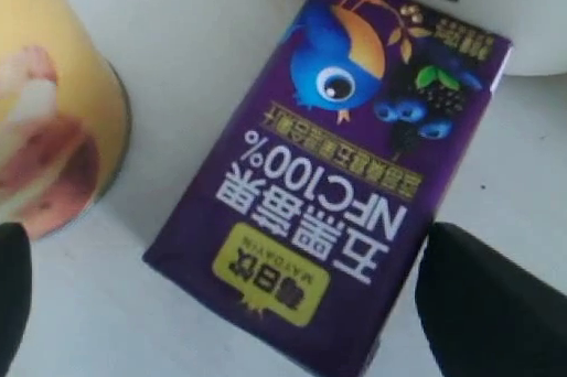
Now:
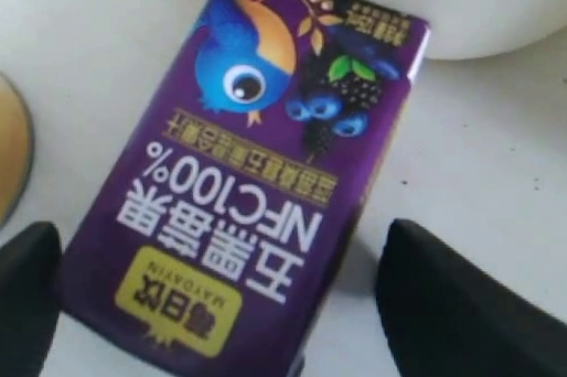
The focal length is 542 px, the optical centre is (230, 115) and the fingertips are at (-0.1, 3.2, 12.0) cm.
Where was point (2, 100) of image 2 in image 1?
[113, 85]
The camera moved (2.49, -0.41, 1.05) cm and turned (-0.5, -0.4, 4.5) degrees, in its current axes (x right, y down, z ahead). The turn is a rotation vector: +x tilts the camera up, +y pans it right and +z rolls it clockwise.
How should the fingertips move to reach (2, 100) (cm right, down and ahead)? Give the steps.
Same point in image 1: (113, 85)
Lens distortion: small
With the camera's turn undone = (113, 85) rotated by (0.5, 0.4, -4.5) degrees = (115, 89)
Disparity in x = 115 − 2 = 113 px
Pixels from centre = 115 − 230 = -115 px
Depth = (focal length × move right − pixels from centre × move ahead) ÷ disparity = (542 × 2.49 − (-115) × 1.05) ÷ 113 = (1349.58 − (-120.75)) ÷ 113 = 1470.33 ÷ 113 = 13.0 cm
Right of the camera = (x − centre x) × depth ÷ focal length = (2 − 230) × 13.0 ÷ 542 = -5.5 cm
Down from the camera = (y − centre y) × depth ÷ focal length = (100 − 115) × 13.0 ÷ 542 = -0.4 cm
Offset = (right, down, depth) − fingertips = (-5.5, -0.4, 13.0) − (-0.1, 3.2, 12.0) = (-5.4, -3.6, 1.0) cm
Would the fingertips close on that exact spot? no
